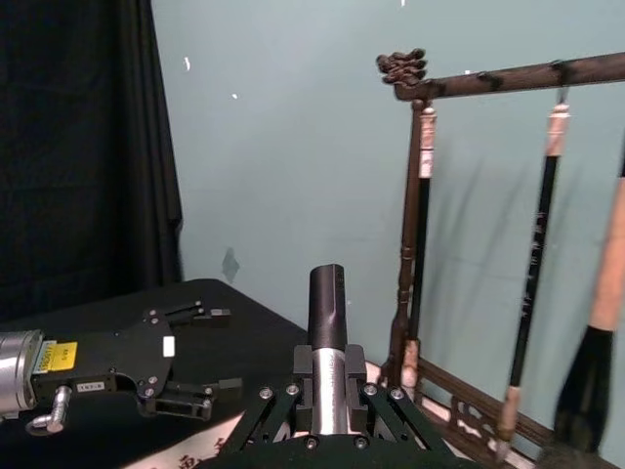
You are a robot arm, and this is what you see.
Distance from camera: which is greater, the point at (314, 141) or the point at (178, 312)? the point at (314, 141)
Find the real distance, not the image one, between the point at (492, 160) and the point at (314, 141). roughly 262 millimeters
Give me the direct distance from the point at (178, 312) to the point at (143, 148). roughly 643 millimeters
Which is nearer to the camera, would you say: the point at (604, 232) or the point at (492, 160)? the point at (604, 232)
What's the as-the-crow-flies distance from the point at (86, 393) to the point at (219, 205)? roughly 546 millimeters
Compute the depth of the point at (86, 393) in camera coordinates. roughly 290 millimeters
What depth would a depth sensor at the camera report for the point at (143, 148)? roughly 877 millimeters
